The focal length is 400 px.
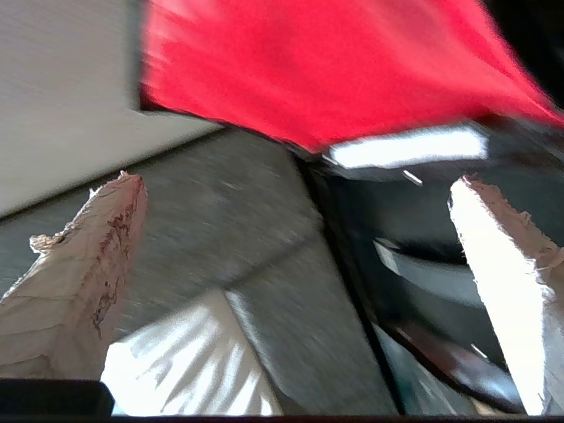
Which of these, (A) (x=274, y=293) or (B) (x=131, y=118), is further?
(A) (x=274, y=293)

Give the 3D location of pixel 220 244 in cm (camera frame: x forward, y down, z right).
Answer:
(71.9, 6.0, -11.1)

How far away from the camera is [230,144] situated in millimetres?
725

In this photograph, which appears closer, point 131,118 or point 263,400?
point 131,118

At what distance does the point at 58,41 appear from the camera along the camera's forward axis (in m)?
0.224

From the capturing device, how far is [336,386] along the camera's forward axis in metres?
0.802

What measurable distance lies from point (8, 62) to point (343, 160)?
25.5 centimetres

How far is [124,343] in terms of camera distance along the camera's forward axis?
721 mm

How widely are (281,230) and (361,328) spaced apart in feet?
0.878

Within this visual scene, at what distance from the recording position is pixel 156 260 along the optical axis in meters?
0.693

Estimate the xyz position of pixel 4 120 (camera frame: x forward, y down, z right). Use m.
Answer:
(0.298, -0.071, -0.215)

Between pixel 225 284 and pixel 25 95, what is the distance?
535mm

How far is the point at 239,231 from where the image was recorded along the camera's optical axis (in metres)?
0.727

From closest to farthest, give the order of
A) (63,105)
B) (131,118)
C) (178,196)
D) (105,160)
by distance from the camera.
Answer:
(63,105)
(131,118)
(105,160)
(178,196)

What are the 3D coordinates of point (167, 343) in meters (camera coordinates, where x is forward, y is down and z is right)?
(0.738, 0.249, -0.215)

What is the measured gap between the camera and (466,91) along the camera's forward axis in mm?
183

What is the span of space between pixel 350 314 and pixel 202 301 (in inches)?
11.74

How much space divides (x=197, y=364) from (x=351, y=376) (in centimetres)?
31.0

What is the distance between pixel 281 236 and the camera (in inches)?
29.36

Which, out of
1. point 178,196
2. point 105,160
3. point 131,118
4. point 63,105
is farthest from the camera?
point 178,196

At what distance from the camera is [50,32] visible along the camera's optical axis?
0.698 ft

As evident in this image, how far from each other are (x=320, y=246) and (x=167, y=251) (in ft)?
0.972

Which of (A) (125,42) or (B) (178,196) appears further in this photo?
(B) (178,196)
